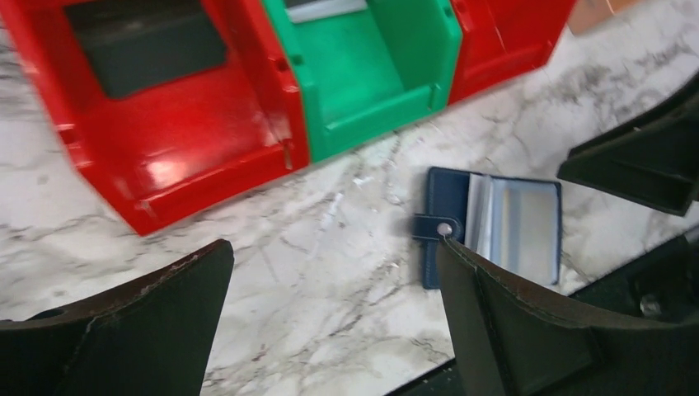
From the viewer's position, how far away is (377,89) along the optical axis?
0.302m

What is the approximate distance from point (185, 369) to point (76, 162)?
12.9cm

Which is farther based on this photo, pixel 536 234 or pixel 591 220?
pixel 591 220

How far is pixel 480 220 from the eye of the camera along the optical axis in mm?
318

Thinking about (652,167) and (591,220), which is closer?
(652,167)

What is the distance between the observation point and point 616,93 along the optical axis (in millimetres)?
395

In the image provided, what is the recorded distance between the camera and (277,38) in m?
0.202

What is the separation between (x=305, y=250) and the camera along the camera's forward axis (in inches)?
11.04

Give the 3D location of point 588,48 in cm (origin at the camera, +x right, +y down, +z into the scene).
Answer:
(25.6, -16.7, 38.4)

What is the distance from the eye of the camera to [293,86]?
7.97 inches

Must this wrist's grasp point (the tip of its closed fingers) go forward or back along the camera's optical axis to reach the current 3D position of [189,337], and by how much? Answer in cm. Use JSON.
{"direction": "back", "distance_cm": 4.2}

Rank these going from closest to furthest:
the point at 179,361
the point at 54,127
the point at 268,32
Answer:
the point at 179,361 → the point at 54,127 → the point at 268,32

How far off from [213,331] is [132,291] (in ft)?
0.147

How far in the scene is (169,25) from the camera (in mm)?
251

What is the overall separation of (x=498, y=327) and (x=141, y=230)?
8.21 inches

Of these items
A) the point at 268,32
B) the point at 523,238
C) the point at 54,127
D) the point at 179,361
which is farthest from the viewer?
the point at 523,238

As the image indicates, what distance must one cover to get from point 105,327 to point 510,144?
0.352m

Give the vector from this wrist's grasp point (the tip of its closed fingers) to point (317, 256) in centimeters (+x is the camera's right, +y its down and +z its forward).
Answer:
(-2.1, 2.4, 13.4)

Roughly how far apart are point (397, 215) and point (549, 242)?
16.0cm

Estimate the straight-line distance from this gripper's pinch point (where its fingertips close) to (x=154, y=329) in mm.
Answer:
75

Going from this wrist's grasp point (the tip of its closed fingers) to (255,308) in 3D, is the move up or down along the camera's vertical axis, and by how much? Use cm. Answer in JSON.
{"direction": "down", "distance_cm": 6.1}

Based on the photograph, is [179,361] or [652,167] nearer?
[179,361]

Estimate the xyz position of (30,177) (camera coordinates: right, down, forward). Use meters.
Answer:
(-0.208, -0.016, 0.227)

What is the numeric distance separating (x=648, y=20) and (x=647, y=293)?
1.036ft

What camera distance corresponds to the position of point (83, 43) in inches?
9.25

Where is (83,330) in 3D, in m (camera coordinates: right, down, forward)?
(-0.049, 0.023, 0.064)

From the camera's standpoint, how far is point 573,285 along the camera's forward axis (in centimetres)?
36.5
